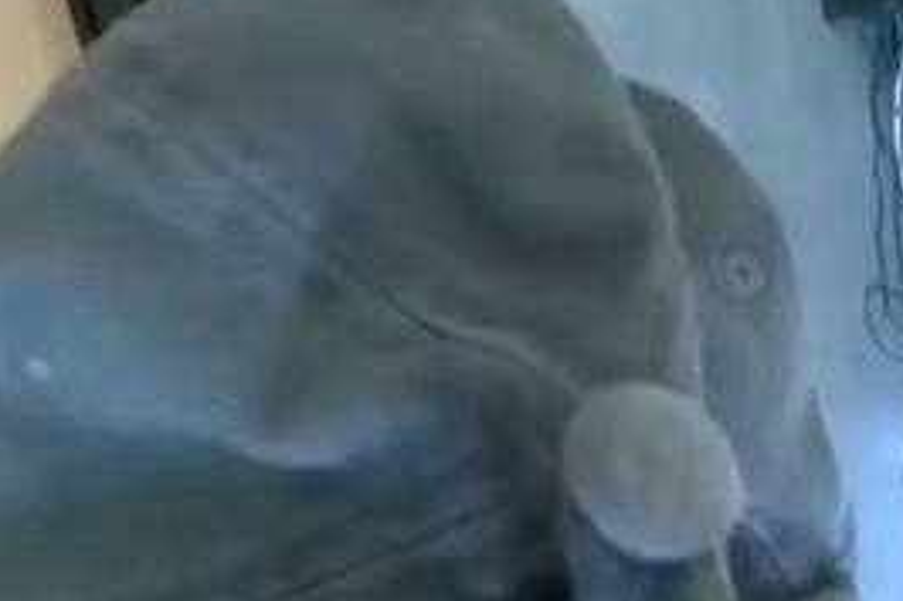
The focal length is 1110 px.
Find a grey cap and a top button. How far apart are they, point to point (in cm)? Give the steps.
Grey cap: pixel (232, 432), depth ≈ 11.4 cm
Top button: pixel (646, 477), depth ≈ 9.6 cm
Offset in the image plane ≈ 4.1 cm
Depth offset = 11.4 − 9.6 = 1.8 cm
Straight-line distance = √(offset in the image plane² + depth offset²) = √(4.1² + 1.8²) = 4.5 cm
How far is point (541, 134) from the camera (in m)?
0.123
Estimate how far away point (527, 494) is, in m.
0.108
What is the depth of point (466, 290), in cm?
11.6
